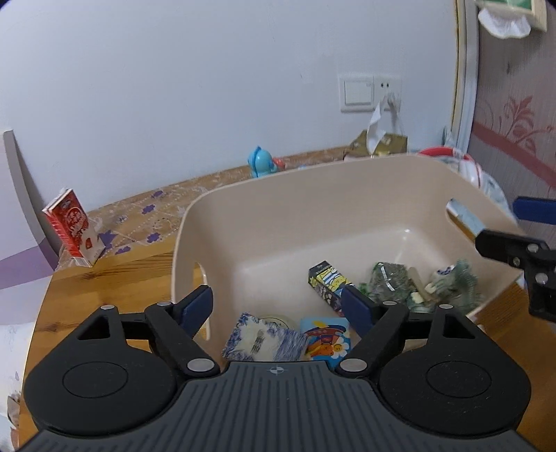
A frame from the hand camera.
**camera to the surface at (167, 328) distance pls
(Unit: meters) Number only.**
0.079

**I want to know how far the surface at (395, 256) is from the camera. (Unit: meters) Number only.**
0.316

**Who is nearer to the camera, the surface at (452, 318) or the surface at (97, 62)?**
surface at (452, 318)

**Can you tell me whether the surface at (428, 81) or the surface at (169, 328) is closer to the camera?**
surface at (169, 328)

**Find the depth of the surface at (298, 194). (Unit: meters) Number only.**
0.288

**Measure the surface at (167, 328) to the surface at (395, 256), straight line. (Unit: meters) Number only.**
0.306

